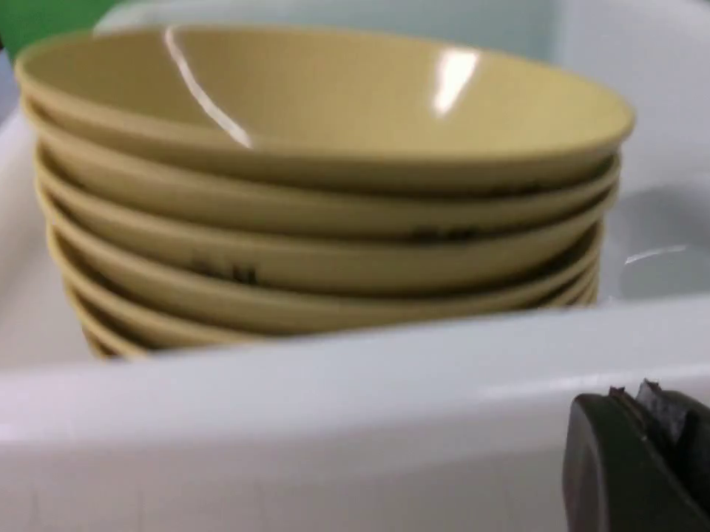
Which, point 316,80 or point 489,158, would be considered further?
point 316,80

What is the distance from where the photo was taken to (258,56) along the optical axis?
1.100 feet

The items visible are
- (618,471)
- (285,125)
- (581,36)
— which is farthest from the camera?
(581,36)

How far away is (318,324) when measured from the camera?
18.7 centimetres

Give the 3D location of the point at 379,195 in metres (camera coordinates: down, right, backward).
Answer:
(-0.018, 0.006, -0.174)

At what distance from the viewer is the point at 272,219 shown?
0.179 meters

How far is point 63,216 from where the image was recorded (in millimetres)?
216

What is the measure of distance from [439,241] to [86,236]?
108 mm

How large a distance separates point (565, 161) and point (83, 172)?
13.9 cm

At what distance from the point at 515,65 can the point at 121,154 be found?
20.1 cm

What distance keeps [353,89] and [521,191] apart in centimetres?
17.8

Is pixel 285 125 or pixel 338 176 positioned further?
pixel 285 125

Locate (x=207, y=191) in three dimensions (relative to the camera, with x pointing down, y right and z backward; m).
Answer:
(-0.020, -0.039, -0.178)

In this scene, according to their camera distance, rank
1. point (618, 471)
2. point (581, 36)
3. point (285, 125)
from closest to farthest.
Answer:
point (618, 471) → point (285, 125) → point (581, 36)

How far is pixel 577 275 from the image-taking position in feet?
0.715

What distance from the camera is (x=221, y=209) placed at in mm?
181

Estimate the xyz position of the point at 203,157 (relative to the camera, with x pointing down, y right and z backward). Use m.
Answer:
(-0.028, -0.039, -0.175)

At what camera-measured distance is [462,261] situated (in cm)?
18.6

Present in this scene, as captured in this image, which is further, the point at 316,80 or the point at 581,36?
the point at 581,36

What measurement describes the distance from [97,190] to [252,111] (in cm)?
14.8

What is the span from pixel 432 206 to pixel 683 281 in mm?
214

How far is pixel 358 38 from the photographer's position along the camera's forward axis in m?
0.346

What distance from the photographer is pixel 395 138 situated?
0.336 m
